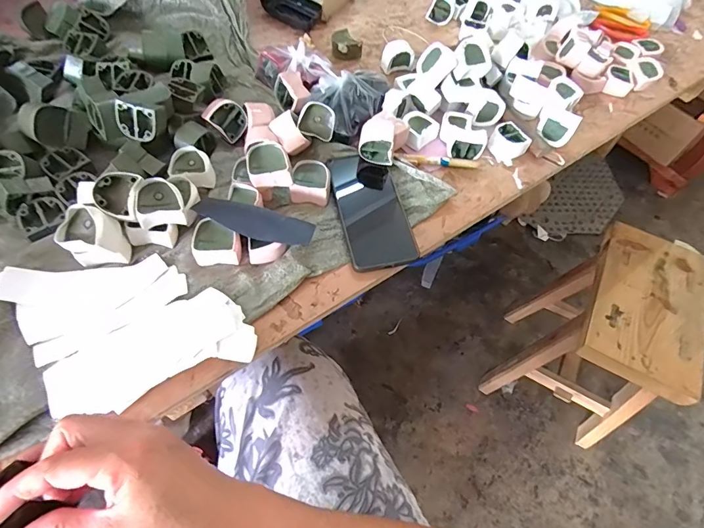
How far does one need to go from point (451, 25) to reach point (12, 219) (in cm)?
73.1

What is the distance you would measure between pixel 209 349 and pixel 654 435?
119.3 centimetres

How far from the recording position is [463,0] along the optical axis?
73.1cm

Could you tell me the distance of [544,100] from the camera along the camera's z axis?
58.4cm

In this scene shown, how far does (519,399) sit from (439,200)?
2.676ft

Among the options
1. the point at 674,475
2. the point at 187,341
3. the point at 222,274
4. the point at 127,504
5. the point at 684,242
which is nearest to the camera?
the point at 127,504

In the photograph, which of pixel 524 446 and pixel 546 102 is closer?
pixel 546 102

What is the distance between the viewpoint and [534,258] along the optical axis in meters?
1.33

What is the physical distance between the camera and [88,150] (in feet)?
1.70

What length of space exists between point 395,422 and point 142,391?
78.5cm

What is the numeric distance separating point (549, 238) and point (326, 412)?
1.14m

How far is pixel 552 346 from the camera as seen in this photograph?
846 mm

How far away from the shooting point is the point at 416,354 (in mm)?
1144

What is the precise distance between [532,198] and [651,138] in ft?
1.95

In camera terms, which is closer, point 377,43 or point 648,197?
point 377,43

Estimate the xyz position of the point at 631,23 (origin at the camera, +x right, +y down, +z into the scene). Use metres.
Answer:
(0.520, -0.447, 0.759)

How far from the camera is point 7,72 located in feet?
1.80

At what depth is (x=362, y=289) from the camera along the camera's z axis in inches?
17.75

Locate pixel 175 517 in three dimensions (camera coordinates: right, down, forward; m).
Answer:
(-0.100, 0.145, 0.232)

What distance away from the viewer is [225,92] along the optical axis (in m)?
0.59

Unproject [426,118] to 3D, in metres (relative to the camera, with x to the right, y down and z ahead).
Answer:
(0.103, -0.200, 0.561)

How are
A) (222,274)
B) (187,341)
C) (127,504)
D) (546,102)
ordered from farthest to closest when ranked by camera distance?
(546,102)
(222,274)
(187,341)
(127,504)

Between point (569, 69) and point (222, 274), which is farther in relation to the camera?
point (569, 69)
